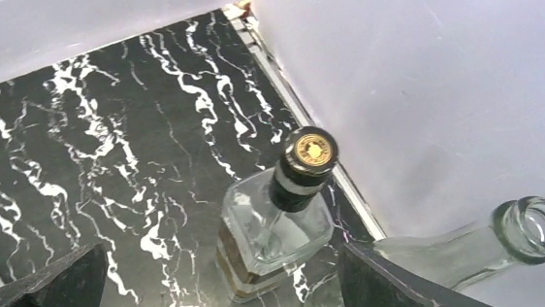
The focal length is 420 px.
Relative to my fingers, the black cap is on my right.
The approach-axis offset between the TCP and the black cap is 7.1 cm.
